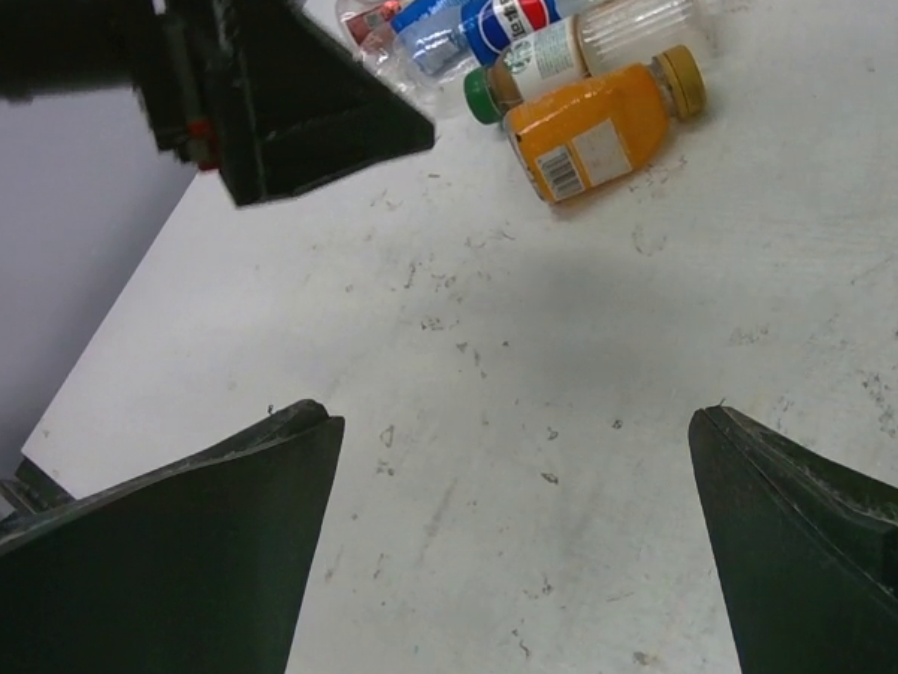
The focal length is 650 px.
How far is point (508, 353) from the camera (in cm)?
39.0
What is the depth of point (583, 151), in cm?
38.3
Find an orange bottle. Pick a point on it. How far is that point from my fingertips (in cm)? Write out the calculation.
Where the fingertips would meet: pixel (512, 415), depth ≈ 14.9 cm
Orange bottle: pixel (589, 130), depth ≈ 37.8 cm
Ahead = object depth − fingertip depth = 37.8 − 14.9 = 22.9 cm
Right of the fingertips ≈ 4.0 cm
Down from the fingertips ≈ -13.7 cm
Total distance = √(ahead² + right² + down²) = √(22.9² + 4.0² + (-13.7)²) = 27.0 cm
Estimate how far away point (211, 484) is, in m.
0.092
